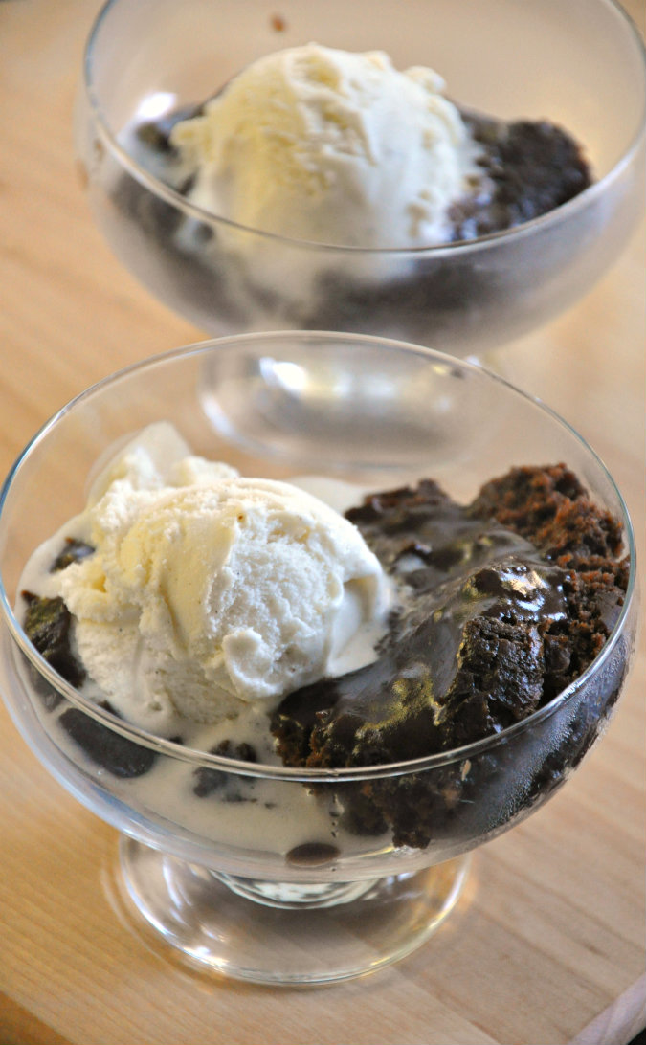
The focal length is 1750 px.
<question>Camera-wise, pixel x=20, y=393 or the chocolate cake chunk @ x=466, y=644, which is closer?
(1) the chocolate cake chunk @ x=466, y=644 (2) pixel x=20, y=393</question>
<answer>1</answer>
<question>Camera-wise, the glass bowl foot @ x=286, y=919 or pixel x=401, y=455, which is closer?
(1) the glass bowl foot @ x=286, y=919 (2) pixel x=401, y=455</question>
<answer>1</answer>
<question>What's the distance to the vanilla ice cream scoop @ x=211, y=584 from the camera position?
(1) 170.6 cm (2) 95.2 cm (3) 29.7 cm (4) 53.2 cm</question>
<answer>3</answer>
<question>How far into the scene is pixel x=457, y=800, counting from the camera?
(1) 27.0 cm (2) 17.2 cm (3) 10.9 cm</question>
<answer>1</answer>
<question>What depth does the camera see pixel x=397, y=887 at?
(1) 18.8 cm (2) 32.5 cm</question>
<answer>2</answer>
